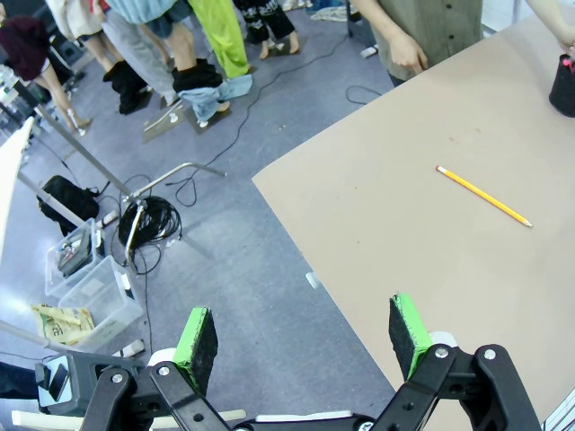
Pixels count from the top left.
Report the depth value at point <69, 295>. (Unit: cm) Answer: 164.9 centimetres, roughly.
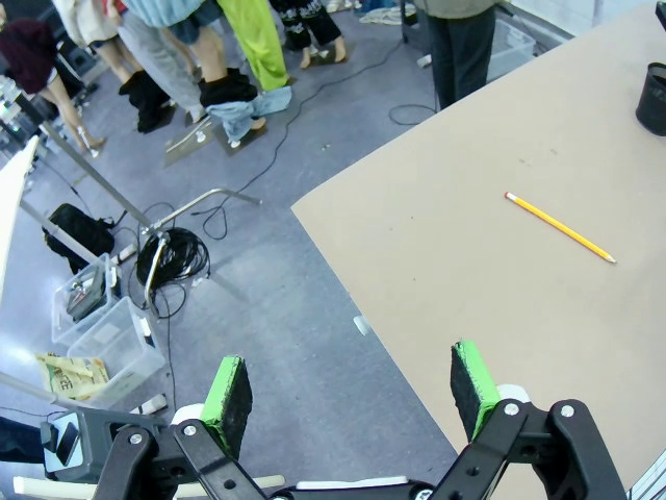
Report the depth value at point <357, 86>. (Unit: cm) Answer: 214.3 centimetres, roughly.
